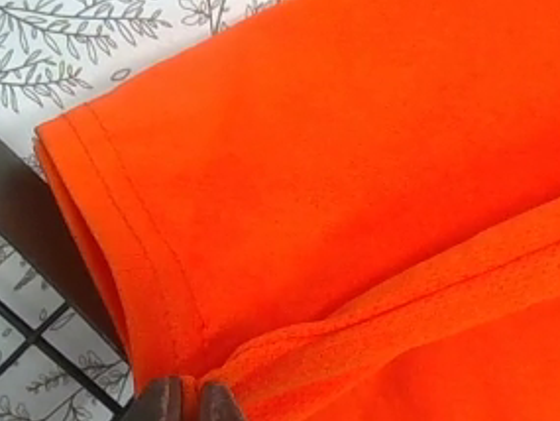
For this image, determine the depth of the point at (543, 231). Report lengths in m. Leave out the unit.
0.178

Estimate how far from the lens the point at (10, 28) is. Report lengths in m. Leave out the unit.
0.218

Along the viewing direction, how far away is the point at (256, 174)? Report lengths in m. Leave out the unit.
0.193

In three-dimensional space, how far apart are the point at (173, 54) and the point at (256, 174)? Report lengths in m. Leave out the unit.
0.051

